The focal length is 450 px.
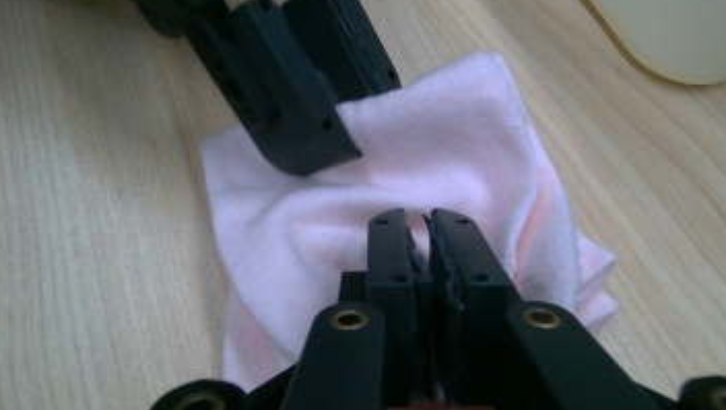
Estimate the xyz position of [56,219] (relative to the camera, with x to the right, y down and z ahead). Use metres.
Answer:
(-0.079, 0.004, 0.117)

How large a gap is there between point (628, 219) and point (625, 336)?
0.120ft

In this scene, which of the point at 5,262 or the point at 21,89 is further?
the point at 21,89

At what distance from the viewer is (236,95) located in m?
0.104

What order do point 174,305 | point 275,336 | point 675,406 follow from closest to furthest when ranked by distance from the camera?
point 675,406 → point 275,336 → point 174,305

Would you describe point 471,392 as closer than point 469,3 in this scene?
Yes

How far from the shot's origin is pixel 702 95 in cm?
15.9

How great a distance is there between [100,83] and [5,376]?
0.084m

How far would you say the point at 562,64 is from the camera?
160mm

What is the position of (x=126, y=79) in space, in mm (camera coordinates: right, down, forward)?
(-72, -38, 140)

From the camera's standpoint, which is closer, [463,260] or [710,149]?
[463,260]

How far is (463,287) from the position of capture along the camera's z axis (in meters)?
0.071

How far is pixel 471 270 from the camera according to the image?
7.2cm

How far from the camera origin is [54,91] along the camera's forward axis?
5.33 inches

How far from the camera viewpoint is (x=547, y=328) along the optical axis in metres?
0.063

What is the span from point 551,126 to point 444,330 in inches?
3.86

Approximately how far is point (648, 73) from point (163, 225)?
0.172 meters

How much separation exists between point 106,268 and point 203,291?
25 mm

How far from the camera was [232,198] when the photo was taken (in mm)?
103

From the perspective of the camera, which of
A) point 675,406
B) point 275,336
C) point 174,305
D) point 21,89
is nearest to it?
point 675,406

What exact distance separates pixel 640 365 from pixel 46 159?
0.168 m

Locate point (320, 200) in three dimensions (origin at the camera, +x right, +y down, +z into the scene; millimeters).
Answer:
(-9, -1, 94)

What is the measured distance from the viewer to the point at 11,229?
0.115 m
